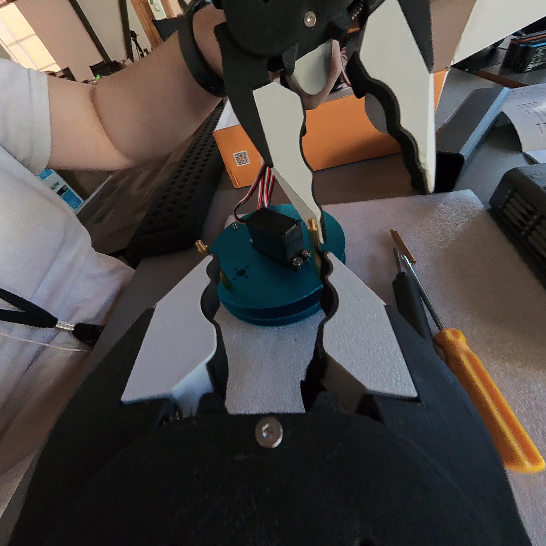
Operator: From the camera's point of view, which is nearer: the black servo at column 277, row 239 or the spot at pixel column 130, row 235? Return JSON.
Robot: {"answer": "black servo at column 277, row 239"}
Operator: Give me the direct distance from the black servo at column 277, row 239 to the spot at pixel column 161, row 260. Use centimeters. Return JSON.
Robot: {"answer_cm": 19.9}
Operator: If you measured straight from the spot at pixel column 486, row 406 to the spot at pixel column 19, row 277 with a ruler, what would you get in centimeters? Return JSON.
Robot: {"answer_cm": 36.3}
